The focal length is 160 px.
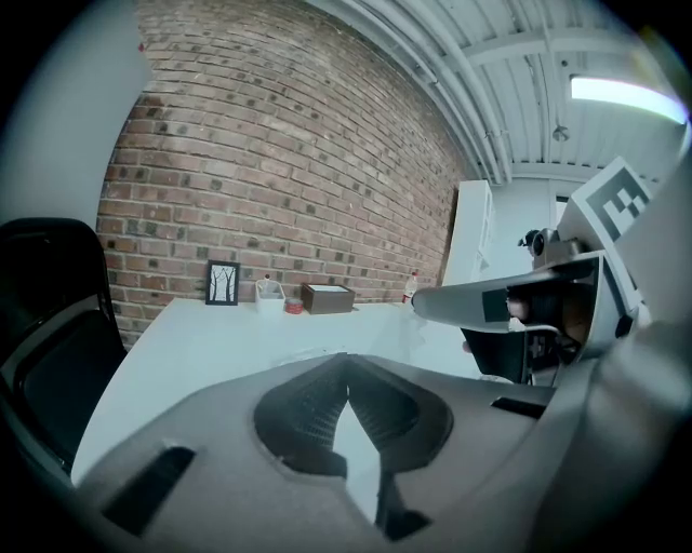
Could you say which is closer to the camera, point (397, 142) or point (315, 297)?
point (315, 297)

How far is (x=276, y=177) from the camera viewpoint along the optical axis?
0.53 m

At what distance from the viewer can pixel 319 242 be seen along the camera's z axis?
2.275 ft

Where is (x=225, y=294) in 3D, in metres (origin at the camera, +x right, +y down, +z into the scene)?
(-0.418, 0.070, 0.494)

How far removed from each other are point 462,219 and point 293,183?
1408mm

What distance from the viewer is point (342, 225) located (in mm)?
735

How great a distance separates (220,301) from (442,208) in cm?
162.6

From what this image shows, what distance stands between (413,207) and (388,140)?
1.474 feet

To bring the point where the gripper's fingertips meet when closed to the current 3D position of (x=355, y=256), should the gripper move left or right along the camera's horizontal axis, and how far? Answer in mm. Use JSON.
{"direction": "right", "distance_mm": 42}

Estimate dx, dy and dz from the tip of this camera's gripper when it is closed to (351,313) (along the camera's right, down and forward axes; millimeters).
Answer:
(21, 119, 590)

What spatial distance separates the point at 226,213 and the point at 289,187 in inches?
9.78

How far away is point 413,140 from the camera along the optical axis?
2.879ft

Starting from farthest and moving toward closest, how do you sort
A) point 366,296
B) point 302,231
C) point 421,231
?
point 421,231
point 366,296
point 302,231

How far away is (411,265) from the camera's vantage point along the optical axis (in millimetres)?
1115

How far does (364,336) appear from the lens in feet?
1.72

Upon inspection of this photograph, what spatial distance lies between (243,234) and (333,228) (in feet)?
1.22

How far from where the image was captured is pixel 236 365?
0.882 ft

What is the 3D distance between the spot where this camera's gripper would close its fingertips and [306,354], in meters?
0.31

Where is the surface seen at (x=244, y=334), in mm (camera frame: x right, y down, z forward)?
(-266, 160, 379)

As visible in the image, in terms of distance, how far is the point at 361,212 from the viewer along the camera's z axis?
30.60 inches

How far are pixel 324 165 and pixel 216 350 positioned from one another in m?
0.74

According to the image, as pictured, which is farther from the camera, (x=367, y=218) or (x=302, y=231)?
(x=367, y=218)

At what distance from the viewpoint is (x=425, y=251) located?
3.903ft

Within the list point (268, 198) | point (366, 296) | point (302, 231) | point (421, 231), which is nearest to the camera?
point (268, 198)

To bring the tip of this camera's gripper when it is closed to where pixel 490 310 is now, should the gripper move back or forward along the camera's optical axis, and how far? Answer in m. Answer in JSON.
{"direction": "back", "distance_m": 0.036}

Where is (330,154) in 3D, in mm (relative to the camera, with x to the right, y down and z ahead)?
(-65, -522, 618)

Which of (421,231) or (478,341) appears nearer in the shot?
(478,341)
